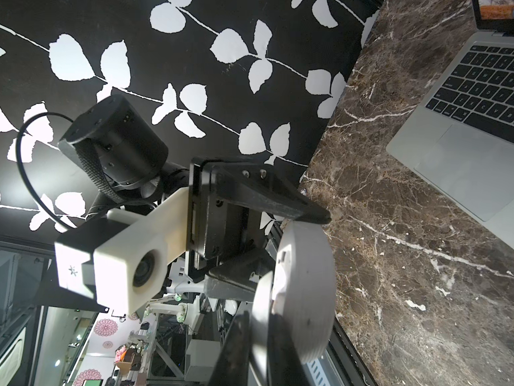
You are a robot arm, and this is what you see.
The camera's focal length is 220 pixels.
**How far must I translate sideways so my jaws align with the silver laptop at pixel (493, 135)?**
Roughly 32.6 cm right.

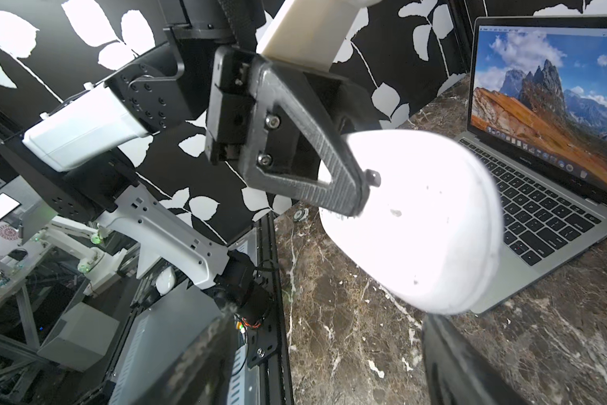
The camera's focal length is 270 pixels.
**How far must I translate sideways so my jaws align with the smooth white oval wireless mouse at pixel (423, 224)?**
Roughly 3.0 cm right.

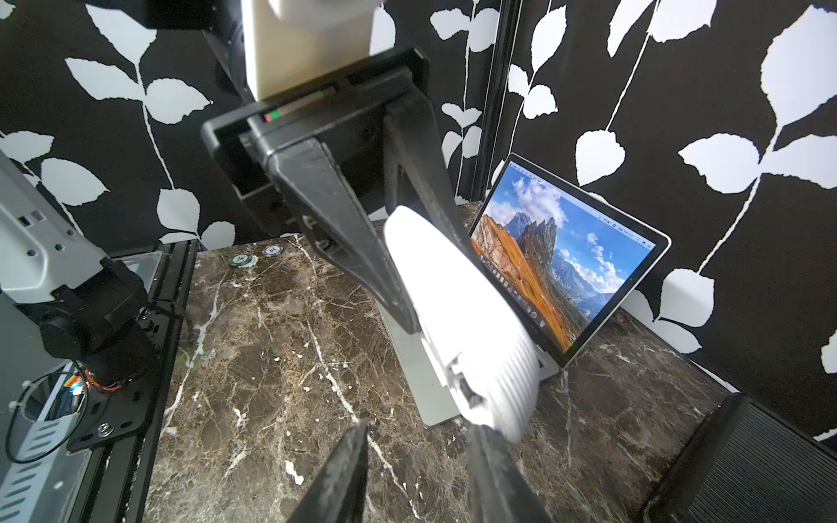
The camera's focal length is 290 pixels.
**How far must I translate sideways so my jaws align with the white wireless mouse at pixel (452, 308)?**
Roughly 1.1 cm right.

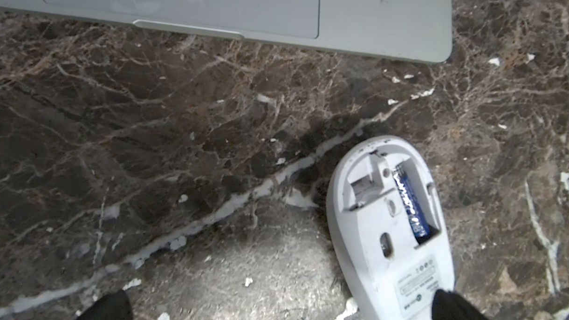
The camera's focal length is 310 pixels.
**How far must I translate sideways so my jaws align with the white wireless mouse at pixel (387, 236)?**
Roughly 5.2 cm right.

